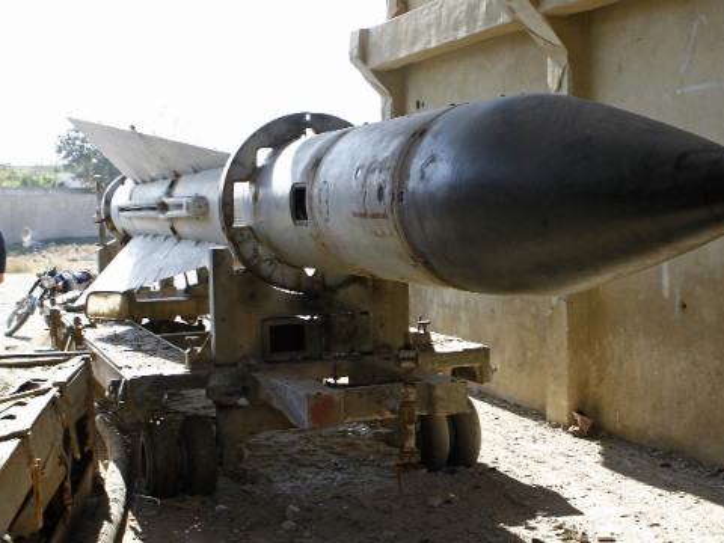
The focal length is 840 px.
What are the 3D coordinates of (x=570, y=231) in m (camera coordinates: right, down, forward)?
(0.61, -0.12, 2.45)

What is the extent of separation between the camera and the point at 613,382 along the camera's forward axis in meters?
5.64

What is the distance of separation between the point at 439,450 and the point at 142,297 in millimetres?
3571

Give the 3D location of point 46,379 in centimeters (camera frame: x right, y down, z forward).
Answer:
(-143, 49, 390)

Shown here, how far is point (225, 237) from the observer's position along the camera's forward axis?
4.68 m

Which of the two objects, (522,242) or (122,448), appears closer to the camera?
(522,242)

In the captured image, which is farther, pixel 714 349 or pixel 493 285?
pixel 714 349

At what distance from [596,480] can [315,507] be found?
1.65 m

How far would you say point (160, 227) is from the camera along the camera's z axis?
6.49m

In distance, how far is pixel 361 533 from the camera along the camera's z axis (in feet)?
13.5

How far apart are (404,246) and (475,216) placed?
51cm

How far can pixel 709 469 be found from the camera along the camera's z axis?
15.9 feet

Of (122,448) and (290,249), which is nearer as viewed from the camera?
(290,249)

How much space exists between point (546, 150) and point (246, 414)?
98.7 inches

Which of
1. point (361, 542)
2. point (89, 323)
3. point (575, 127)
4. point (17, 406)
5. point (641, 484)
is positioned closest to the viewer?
point (575, 127)

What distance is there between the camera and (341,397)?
3.80 m

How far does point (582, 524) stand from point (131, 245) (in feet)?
14.3

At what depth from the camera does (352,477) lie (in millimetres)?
4987

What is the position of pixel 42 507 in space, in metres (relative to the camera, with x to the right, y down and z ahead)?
(-1.13, 0.84, 3.05)

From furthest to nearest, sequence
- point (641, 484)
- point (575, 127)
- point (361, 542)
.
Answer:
point (641, 484) → point (361, 542) → point (575, 127)

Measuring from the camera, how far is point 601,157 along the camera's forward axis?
238cm

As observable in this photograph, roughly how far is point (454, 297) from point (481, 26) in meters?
2.35

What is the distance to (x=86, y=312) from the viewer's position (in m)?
6.65
